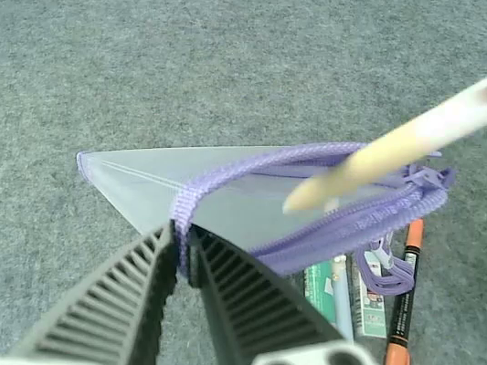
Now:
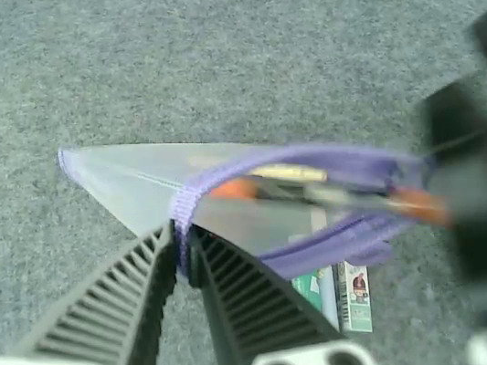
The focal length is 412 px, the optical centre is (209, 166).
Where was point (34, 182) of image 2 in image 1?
[52, 174]
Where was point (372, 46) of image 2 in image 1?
[388, 62]
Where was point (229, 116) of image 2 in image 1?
[247, 120]
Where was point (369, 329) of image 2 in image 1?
[383, 335]
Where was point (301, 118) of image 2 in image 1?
[317, 126]
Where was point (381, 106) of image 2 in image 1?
[397, 118]
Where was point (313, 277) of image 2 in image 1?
[328, 279]
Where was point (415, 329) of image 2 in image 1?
[430, 339]
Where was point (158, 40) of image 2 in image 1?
[180, 47]
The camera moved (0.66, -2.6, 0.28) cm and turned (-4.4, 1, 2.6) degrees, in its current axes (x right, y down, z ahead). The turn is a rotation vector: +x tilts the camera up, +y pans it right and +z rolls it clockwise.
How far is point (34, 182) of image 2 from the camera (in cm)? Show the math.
Same point in image 1: (52, 174)
Lens distortion: small
Corrected for the turn = (52, 174) rotated by (4.4, -1, -2.6) degrees = (43, 150)
Shift in y = 150 - 182 = -32 px
Pixels from centre = 150 - 166 = -16 px
Depth = (focal length * move down - pixels from centre * move ahead) / shift = (412 * (-2.6) - (-16) * 0.28) / (-32) = (-1071.2 - (-4.48)) / (-32) = -1066.72 / (-32) = 33.3 cm
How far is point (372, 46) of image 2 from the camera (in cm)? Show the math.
Same point in image 1: (388, 62)
Lens distortion: small
Corrected for the turn = (388, 62) rotated by (4.4, -1, -2.6) degrees = (378, 20)
Shift in y = 20 - 46 = -26 px
Pixels from centre = 20 - 166 = -146 px
Depth = (focal length * move down - pixels from centre * move ahead) / shift = (412 * (-2.6) - (-146) * 0.28) / (-26) = (-1071.2 - (-40.88)) / (-26) = -1030.32 / (-26) = 39.6 cm
